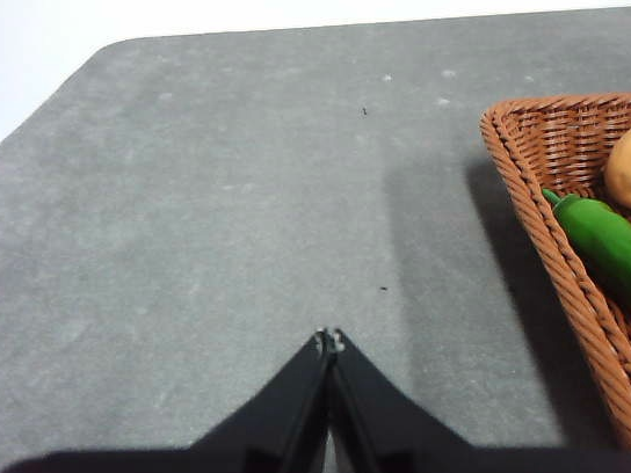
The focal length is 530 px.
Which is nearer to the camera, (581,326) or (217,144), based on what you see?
(581,326)

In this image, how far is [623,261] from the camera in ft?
0.840

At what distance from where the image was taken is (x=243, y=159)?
17.51 inches

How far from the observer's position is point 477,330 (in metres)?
0.278

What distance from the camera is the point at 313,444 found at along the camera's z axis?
0.100 metres

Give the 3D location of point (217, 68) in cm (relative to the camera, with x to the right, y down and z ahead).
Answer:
(-11.4, -19.6, 62.3)

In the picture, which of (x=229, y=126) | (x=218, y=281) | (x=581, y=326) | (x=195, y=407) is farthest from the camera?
(x=229, y=126)

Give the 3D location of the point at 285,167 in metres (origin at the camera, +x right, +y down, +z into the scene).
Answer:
(-0.024, -0.056, 0.429)

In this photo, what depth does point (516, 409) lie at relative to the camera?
24.0 cm

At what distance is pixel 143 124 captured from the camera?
1.679 feet

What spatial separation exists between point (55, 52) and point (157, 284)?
1.813 ft

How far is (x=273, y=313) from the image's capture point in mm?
300

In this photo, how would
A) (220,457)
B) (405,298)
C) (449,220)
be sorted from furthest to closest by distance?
(449,220) > (405,298) > (220,457)

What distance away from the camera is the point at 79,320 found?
308mm

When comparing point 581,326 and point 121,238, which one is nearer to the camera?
point 581,326

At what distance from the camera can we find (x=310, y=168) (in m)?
0.425

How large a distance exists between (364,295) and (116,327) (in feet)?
0.465

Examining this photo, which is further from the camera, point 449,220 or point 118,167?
point 118,167

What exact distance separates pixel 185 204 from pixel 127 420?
0.596 feet

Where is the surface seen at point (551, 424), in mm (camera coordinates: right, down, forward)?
(105, 84, 232)

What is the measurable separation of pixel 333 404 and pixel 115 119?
48.5cm

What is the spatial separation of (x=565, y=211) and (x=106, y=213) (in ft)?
1.018

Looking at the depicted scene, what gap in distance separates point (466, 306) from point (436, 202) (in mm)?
104
